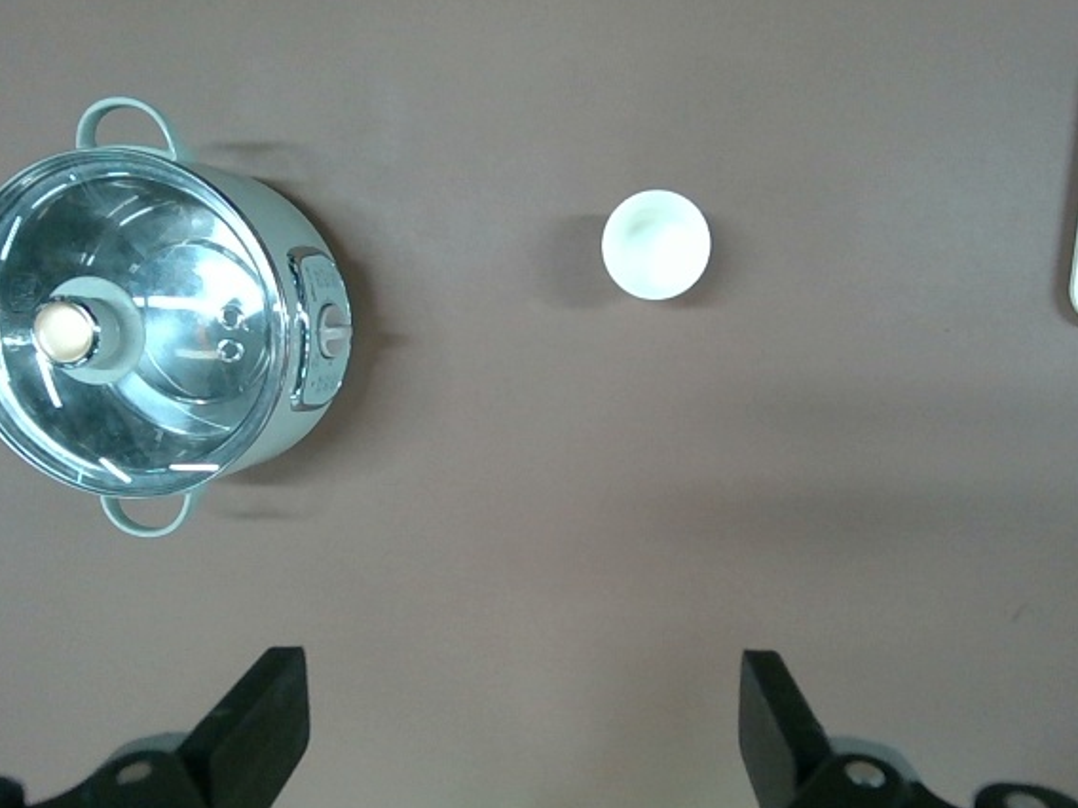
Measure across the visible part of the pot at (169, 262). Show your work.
Real span ≈ 26.0 cm
Edges: (15, 449), (273, 191)
Span in the image = √((273 - 15)² + (449 - 191)²) = 365 px
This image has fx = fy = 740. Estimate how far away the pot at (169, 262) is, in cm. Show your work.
Distance = focal length · real span / span in the image = 740 · 26.0 / 365 = 52.7 cm
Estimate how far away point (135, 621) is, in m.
0.688
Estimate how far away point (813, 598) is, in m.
0.645
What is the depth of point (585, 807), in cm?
68.9
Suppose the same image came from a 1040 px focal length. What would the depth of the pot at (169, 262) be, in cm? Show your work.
Distance = focal length · real span / span in the image = 1040 · 26.0 / 365 = 74.1 cm
